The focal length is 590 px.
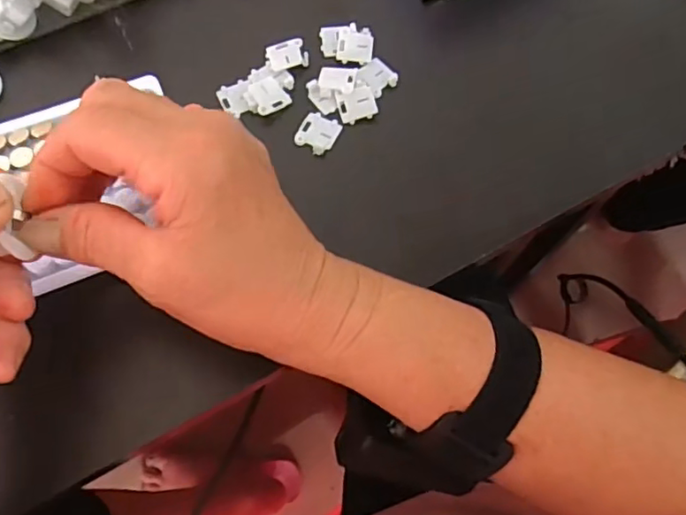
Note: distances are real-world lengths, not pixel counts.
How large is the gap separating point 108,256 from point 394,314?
0.108 m

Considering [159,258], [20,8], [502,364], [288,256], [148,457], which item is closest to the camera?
[159,258]

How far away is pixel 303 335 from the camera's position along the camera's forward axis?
218 millimetres

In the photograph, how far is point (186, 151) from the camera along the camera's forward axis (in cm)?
19.6

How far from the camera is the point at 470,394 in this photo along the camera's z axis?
0.236m

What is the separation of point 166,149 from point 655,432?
8.80 inches

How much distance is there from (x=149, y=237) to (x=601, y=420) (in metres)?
0.193

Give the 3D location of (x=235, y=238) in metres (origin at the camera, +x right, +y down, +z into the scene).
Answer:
(-0.037, -0.006, 0.201)

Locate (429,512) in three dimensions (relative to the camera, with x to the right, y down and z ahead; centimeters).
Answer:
(4.7, 13.9, 32.2)

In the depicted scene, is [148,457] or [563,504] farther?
[148,457]

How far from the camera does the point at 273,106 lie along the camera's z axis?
317 mm

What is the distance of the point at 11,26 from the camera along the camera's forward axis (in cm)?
32.3

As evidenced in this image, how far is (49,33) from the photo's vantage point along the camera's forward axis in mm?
338

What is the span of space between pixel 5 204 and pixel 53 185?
2.0cm

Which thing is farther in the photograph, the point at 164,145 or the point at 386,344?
the point at 386,344

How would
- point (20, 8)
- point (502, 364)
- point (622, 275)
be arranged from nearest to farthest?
point (502, 364), point (20, 8), point (622, 275)

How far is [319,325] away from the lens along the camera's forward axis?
8.65 inches

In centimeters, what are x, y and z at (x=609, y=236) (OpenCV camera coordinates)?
(47.2, -3.7, 104.4)

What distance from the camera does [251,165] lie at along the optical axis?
0.702ft

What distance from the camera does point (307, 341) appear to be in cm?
21.9

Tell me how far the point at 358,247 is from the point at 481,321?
0.244 feet

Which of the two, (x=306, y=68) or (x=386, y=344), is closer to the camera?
(x=386, y=344)

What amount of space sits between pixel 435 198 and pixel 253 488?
2.253ft
